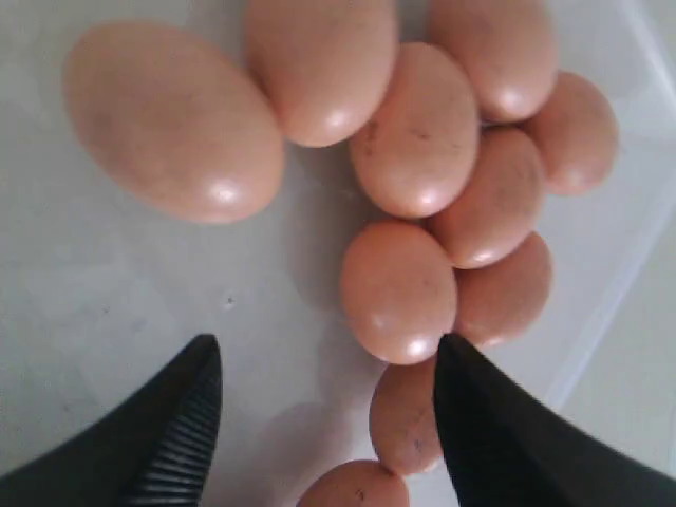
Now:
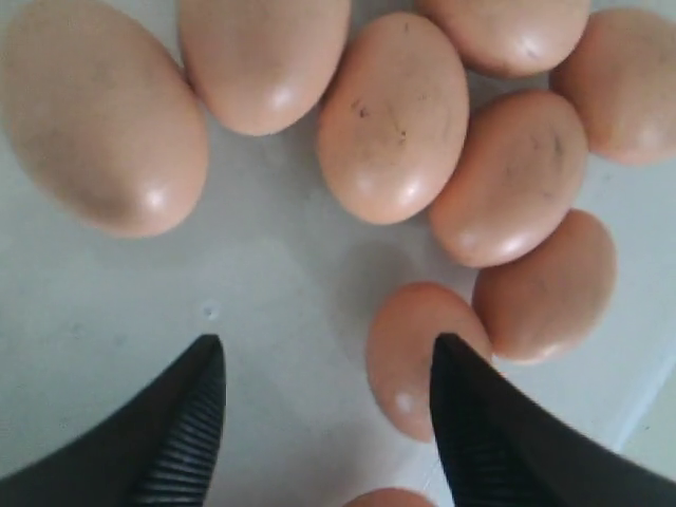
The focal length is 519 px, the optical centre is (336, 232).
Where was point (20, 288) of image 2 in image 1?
[42, 270]
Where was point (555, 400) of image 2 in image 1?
hidden
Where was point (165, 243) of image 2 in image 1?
[192, 234]
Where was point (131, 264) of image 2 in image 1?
[157, 252]
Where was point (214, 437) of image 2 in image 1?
on the gripper
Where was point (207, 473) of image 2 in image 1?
on the gripper
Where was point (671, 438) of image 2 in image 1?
hidden
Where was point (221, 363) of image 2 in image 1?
on the gripper
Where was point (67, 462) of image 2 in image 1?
on the gripper
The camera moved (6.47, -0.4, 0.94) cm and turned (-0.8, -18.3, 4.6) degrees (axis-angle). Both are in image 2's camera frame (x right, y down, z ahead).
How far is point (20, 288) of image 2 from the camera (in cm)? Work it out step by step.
Same point in image 1: (42, 270)
Lens distortion: small
Corrected for the turn = (42, 270) rotated by (0.8, 18.3, -4.6) degrees = (236, 273)
Shift in x = 236 - 20 = 216 px
Pixels from centre = 236 - 336 = -100 px
Depth = (focal length * move right - pixels from centre * move ahead) / shift = (519 * 6.47 - (-100) * 0.94) / 216 = (3357.93 - (-94)) / 216 = 3451.93 / 216 = 16.0 cm
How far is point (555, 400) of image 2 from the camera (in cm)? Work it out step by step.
Same point in image 1: hidden, so can't triangulate
Depth by eye ~ 23.7 cm
